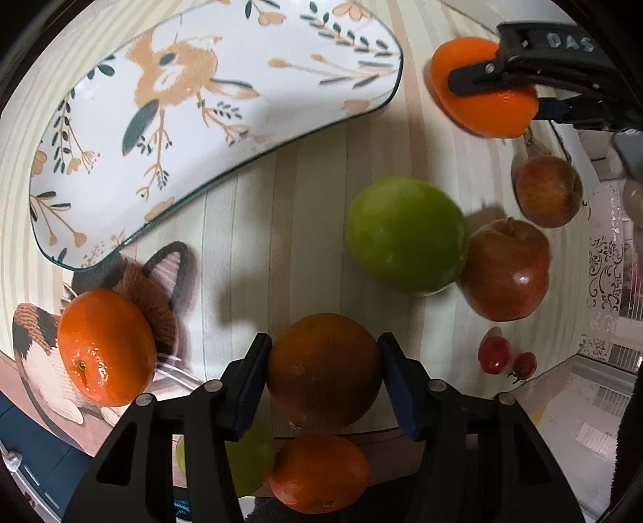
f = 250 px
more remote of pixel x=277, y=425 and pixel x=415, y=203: pixel x=277, y=425
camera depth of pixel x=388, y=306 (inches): 5.6
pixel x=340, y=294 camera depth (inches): 5.4
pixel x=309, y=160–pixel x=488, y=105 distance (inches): 4.6
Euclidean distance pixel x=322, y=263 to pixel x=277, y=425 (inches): 4.3
